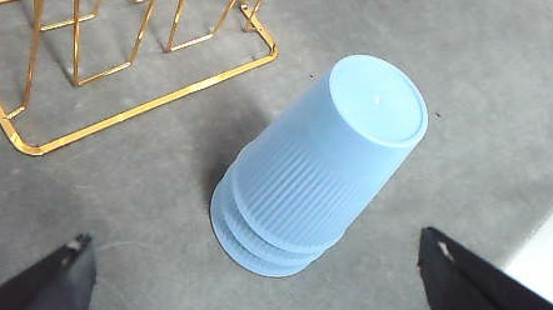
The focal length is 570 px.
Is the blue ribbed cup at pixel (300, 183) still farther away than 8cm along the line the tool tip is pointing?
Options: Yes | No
Yes
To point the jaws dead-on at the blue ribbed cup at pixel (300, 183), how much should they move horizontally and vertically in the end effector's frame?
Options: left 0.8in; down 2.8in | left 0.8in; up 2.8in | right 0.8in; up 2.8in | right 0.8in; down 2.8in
right 0.8in; down 2.8in
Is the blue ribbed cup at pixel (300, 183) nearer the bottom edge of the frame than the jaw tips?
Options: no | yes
no
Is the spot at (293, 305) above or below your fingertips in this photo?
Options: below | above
below
